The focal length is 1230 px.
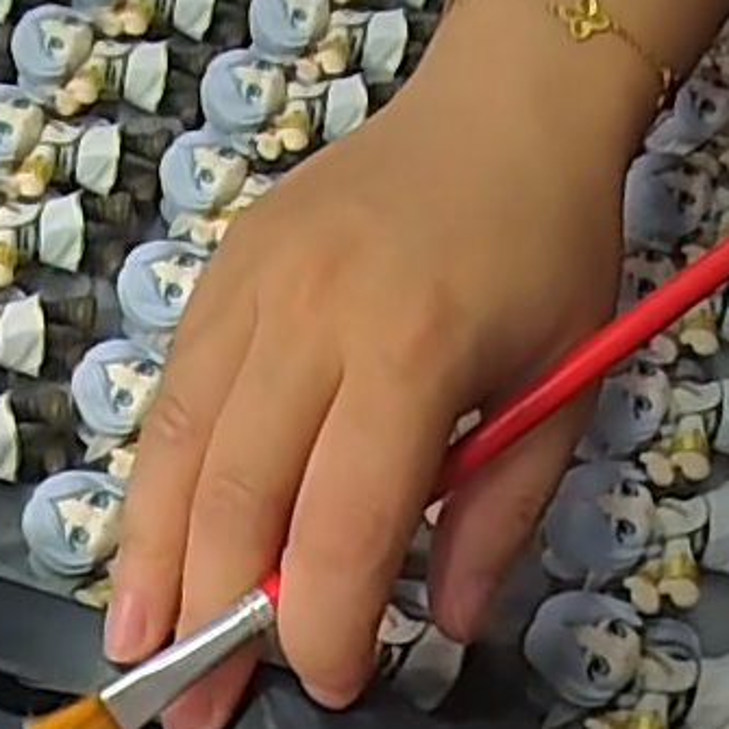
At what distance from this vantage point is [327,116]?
375 millimetres

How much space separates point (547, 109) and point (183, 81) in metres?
0.178

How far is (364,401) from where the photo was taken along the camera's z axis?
0.663 feet

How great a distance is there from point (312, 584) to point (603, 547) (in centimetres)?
13.2

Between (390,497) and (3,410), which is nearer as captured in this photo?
(390,497)

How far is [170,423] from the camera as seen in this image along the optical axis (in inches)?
8.50

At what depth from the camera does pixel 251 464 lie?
20.6 cm

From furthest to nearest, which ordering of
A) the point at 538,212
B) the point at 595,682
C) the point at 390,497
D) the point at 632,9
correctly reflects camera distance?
the point at 595,682 → the point at 632,9 → the point at 538,212 → the point at 390,497

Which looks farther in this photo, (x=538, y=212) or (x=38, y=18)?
(x=38, y=18)

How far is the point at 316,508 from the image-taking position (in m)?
0.197

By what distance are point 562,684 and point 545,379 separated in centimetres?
10.1

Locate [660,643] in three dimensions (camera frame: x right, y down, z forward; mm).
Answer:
(73, 69, 314)

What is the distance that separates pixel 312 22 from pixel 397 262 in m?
0.195

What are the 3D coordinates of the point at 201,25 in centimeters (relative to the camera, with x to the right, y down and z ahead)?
(-5.4, -11.2, 40.0)

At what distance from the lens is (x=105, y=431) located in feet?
1.059

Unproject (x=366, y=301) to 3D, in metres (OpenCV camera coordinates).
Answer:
(0.000, -0.011, 0.208)

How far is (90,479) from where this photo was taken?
30.8 centimetres

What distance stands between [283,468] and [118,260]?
165mm

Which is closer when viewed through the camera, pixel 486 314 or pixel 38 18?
pixel 486 314

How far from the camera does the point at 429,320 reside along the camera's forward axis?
207 mm

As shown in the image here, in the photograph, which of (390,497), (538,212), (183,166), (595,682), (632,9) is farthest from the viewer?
(183,166)

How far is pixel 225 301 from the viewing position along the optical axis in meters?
0.224

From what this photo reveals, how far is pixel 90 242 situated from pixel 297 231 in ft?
0.511
